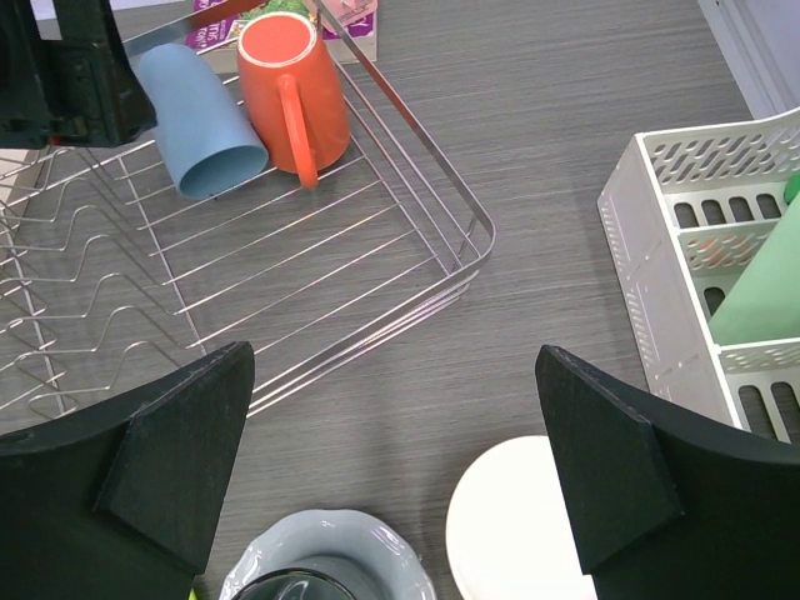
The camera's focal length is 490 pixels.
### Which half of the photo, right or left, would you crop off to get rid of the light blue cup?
left

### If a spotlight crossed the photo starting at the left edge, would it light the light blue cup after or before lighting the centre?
before

